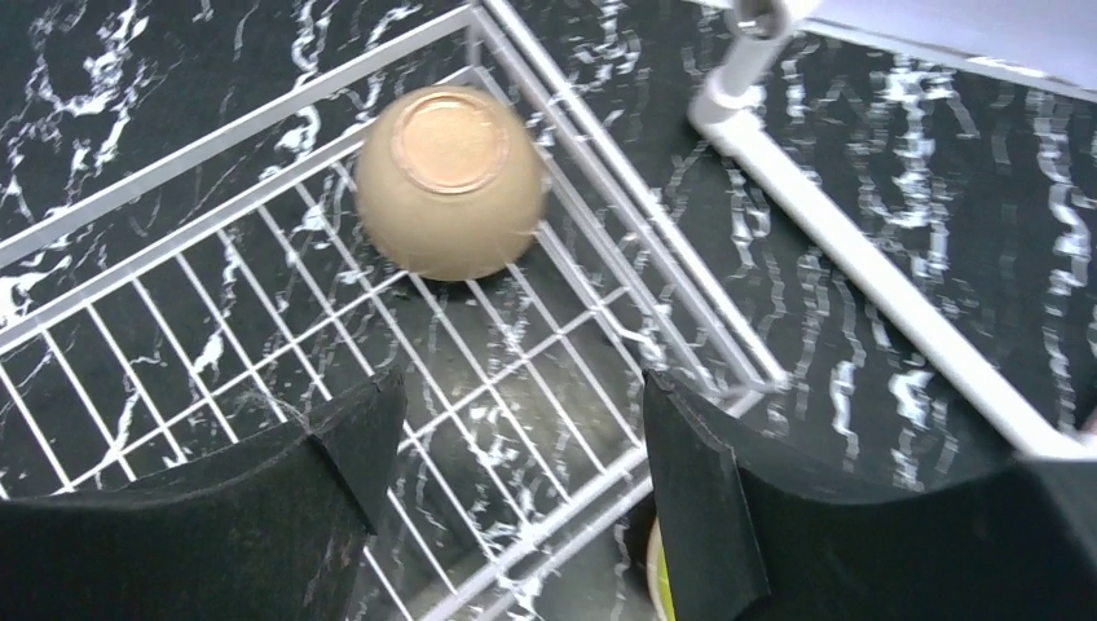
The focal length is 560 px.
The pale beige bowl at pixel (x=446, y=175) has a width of 102 millimeters.
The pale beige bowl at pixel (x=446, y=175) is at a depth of 286 millimeters.
